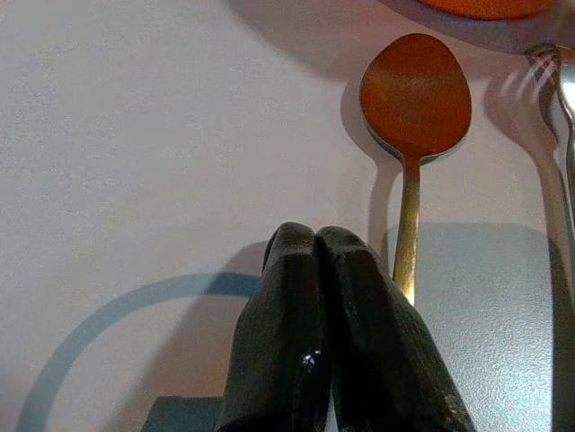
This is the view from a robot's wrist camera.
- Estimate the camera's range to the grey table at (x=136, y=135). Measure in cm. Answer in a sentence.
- It's roughly 12.3 centimetres from the lens.
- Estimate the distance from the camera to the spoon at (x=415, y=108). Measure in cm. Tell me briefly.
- About 13.1 centimetres from the camera.
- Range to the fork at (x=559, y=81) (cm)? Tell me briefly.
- About 14.1 centimetres from the camera.
